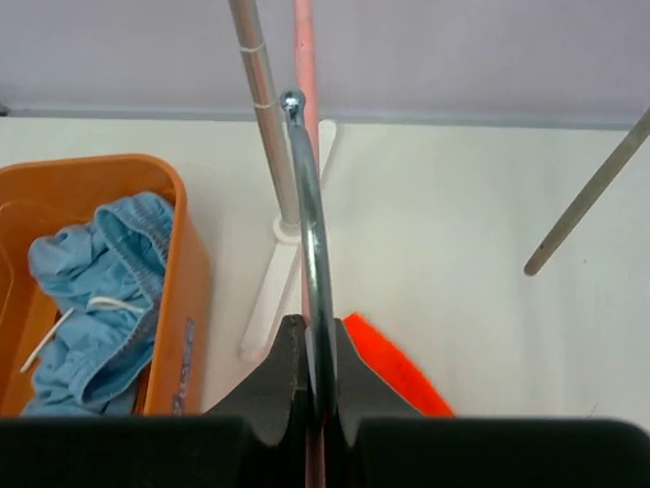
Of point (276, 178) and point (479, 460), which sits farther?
point (276, 178)

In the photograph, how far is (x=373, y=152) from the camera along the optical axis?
73.5 cm

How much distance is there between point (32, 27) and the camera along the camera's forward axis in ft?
2.346

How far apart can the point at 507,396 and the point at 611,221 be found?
0.273 metres

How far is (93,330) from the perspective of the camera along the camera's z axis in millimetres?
557

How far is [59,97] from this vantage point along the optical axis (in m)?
0.840

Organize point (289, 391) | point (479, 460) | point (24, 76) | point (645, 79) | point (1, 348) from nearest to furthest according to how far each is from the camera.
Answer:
point (479, 460) < point (289, 391) < point (1, 348) < point (645, 79) < point (24, 76)

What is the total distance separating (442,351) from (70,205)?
49.4cm

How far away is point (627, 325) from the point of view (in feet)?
1.878

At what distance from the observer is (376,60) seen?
688 millimetres

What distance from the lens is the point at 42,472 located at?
0.102 feet

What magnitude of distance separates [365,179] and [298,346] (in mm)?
611

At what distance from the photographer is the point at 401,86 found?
0.723m

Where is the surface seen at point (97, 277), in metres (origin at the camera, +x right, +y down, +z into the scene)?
(-0.275, 0.041, 0.600)

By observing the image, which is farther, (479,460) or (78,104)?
(78,104)

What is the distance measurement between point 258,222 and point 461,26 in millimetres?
361

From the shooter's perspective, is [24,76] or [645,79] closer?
[645,79]

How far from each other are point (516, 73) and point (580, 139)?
0.135 m

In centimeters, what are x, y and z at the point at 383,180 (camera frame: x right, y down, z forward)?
(8.2, -8.8, 70.9)

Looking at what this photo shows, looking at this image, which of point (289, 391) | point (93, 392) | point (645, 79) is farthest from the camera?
point (645, 79)

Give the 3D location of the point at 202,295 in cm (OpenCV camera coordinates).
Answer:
(-14.8, 6.2, 60.0)

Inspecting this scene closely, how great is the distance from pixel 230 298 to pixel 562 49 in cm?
52.5

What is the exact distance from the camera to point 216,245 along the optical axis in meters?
0.685
